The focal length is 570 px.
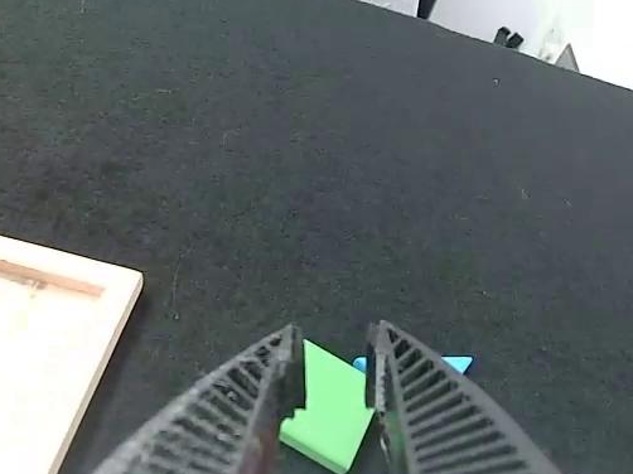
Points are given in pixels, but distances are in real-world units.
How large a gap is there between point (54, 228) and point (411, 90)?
22.0 cm

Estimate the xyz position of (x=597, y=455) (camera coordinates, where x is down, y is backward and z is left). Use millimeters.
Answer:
(86, -219, -110)

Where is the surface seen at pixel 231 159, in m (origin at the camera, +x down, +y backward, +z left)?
(-0.038, -0.282, 0.041)

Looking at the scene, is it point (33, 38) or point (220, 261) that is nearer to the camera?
point (220, 261)

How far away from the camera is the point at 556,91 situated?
15.19 inches

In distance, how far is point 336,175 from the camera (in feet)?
0.95

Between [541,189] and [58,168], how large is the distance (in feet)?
0.81

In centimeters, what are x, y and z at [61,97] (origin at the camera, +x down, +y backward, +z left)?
(-6.7, -28.5, 12.3)

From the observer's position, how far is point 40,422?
18.4cm

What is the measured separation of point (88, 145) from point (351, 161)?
4.96 inches

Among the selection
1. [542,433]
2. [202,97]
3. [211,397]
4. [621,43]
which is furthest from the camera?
[621,43]

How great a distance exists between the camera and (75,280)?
21.5cm

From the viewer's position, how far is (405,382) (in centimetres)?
10.9

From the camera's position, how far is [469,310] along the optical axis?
0.25m

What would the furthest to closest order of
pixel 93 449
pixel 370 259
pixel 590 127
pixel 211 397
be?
pixel 590 127 > pixel 370 259 > pixel 93 449 > pixel 211 397

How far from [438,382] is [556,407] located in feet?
0.49

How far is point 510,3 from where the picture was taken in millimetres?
1002

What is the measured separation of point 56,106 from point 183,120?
5.8cm

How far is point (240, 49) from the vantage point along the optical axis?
0.34 m

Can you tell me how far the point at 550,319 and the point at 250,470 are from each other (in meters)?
0.20

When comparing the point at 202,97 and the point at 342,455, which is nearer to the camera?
the point at 342,455

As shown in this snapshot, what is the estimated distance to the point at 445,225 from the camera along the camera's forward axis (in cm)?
28.4
